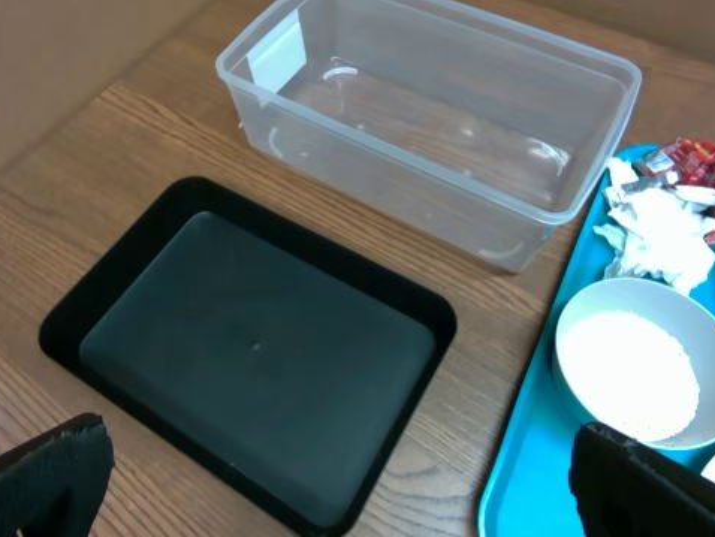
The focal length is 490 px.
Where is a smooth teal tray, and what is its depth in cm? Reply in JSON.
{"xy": [528, 507], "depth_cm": 32.5}
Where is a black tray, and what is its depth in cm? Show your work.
Pixel: (262, 343)
Edge pixels: (93, 267), (401, 431)
Span in pixels = sqrt((401 - 93)**2 + (431 - 267)**2) = 349 px
Physical span ~ 27.2 cm
Distance from the camera = focal length * physical span / span in pixels = 490 * 27.2 / 349 = 38.2 cm
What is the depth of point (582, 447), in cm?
9.2
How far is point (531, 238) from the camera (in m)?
0.360
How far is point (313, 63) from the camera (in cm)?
52.9
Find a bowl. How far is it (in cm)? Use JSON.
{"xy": [637, 296], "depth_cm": 36.0}
